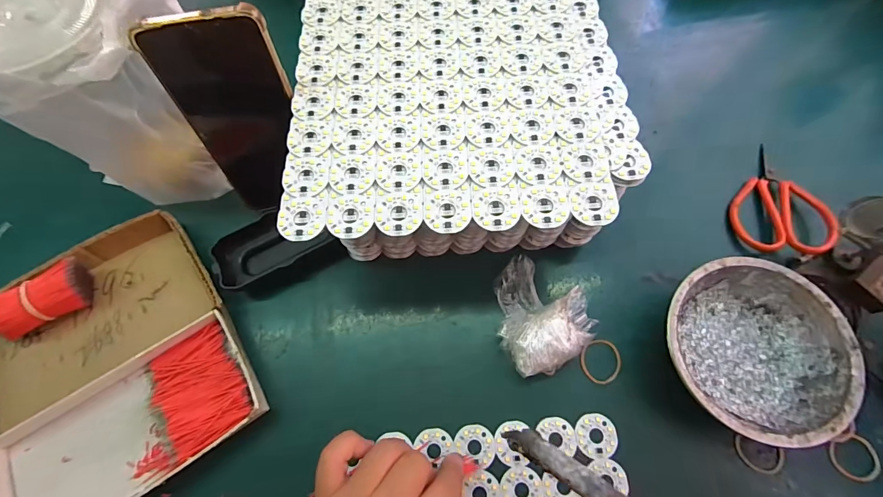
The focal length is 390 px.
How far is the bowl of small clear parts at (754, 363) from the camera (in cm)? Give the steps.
Endpoints: (668, 349), (862, 349)
Real size: about 14.6 cm
Size in the image = 862 - 668 = 194 px
Depth = focal length * real size / size in the image = 390 * 14.6 / 194 = 29.4 cm
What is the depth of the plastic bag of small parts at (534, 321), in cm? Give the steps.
Endpoints: (525, 255), (525, 377)
Real size: about 10.0 cm
Size in the image = 377 - 255 = 122 px
Depth = focal length * real size / size in the image = 390 * 10.0 / 122 = 32.0 cm
